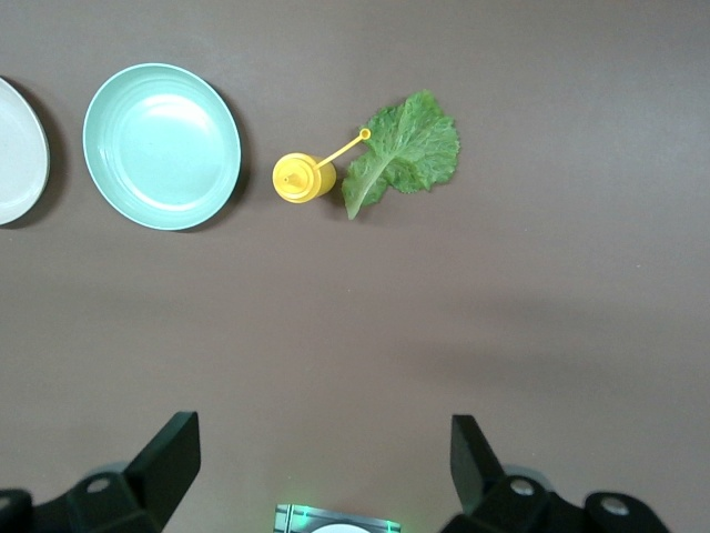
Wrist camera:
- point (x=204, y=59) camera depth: 52 cm.
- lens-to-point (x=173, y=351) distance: 62 cm.
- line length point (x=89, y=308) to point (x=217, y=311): 19 cm.
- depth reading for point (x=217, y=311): 60 cm.
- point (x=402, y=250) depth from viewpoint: 57 cm.
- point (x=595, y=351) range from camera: 59 cm.
